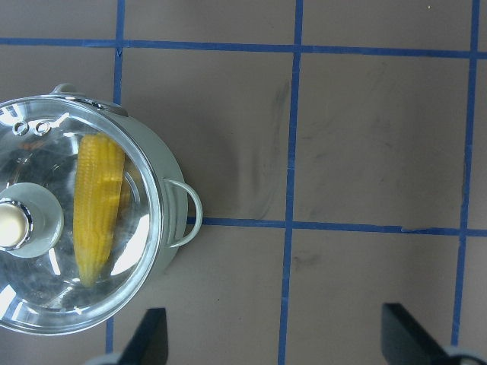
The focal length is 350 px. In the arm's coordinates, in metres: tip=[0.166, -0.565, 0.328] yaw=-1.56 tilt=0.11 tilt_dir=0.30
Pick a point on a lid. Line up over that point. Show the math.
Lid: pixel (45, 303)
Where the gripper would land: (262, 227)
Error right in the picture: about -0.244 m
Error up in the picture: about -0.070 m
Picture right, in the arm's axes = (cos(yaw), sin(yaw)) = (cos(-1.56), sin(-1.56)) = (0.011, -1.000)
Picture up, in the arm's axes = (-sin(yaw), cos(yaw)) = (1.000, 0.011)
Move = error right * picture right + error up * picture up = -0.244 * (0.011, -1.000) + (-0.070) * (1.000, 0.011) = (-0.073, 0.243) m
New position = tip + move = (0.166, -0.565) + (-0.073, 0.243) = (0.093, -0.322) m
Distance to move = sqrt((-0.073)^2 + 0.243^2) = 0.254 m
Lined up before moving (within 0.02 m)? 0.254 >= 0.02, so no
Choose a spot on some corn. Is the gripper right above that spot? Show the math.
Corn: pixel (99, 213)
Where the gripper would land: (262, 227)
Error right in the picture: about -0.184 m
Error up in the picture: about 0.029 m
Picture right, in the arm's axes = (cos(yaw), sin(yaw)) = (cos(-1.56), sin(-1.56)) = (0.011, -1.000)
Picture up, in the arm's axes = (-sin(yaw), cos(yaw)) = (1.000, 0.011)
Move = error right * picture right + error up * picture up = -0.184 * (0.011, -1.000) + 0.029 * (1.000, 0.011) = (0.027, 0.184) m
New position = tip + move = (0.166, -0.565) + (0.027, 0.184) = (0.193, -0.381) m
Distance to move = sqrt(0.027^2 + 0.184^2) = 0.186 m
Lined up (within 0.02 m)? 0.186 >= 0.02, so no
